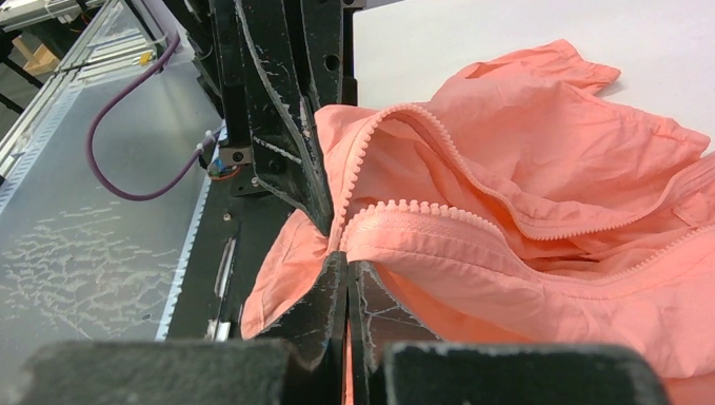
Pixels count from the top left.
### Report the depth value at pixel (464, 275).
A) 3.9 inches
B) 5.9 inches
B

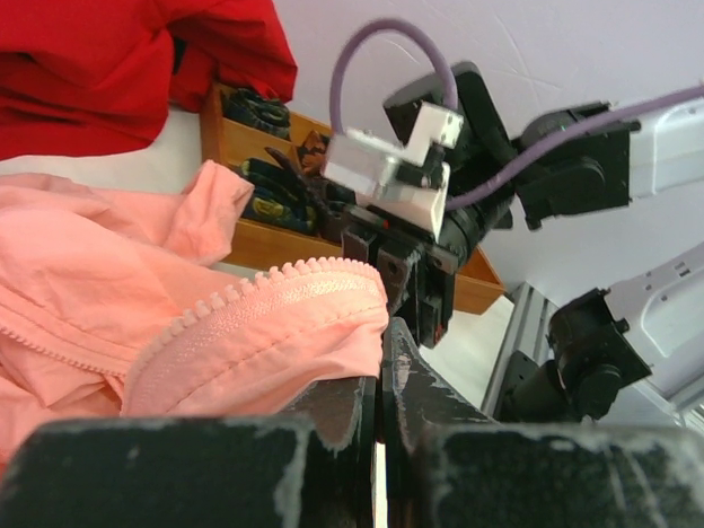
### Report the depth value at pixel (112, 379).
A) 10.5 inches
B) 19.2 inches
A

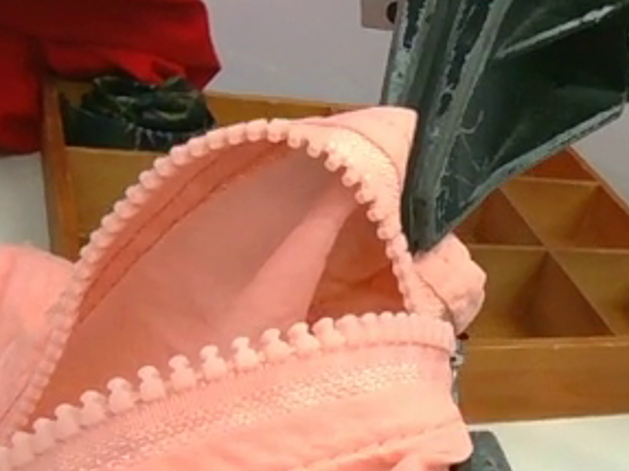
### Report the depth value at pixel (336, 288).
A) 12.8 inches
B) 6.0 inches
C) 4.1 inches
D) 8.8 inches
B

